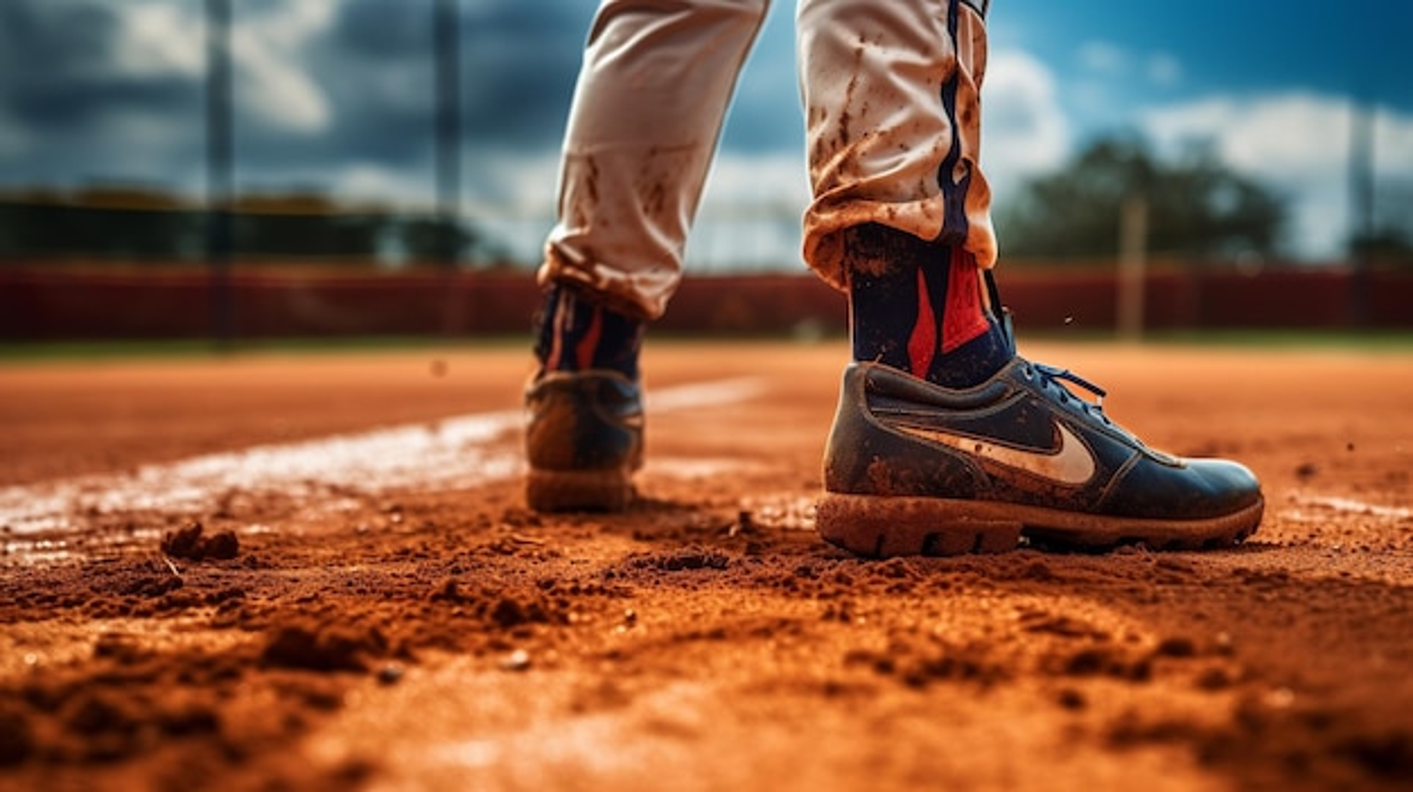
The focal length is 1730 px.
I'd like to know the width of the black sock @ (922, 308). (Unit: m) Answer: I'd put it at 0.097 m.
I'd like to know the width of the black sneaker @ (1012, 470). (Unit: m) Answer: I'd put it at 0.128 m.
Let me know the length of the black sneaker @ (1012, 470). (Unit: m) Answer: Around 0.293 m long.
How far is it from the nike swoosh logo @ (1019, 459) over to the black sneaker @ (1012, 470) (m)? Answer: I get 0.010 m.
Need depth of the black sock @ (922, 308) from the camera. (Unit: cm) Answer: Maybe 115.8 cm.
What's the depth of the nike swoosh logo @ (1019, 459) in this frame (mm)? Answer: The nike swoosh logo @ (1019, 459) sits about 1164 mm away.
